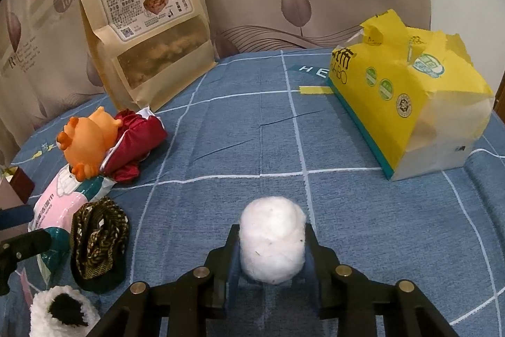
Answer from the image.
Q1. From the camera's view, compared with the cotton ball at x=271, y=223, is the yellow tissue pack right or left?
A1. right

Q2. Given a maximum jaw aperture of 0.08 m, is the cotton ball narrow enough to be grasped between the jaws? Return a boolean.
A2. true

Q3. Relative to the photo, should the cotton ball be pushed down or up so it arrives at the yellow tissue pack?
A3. up

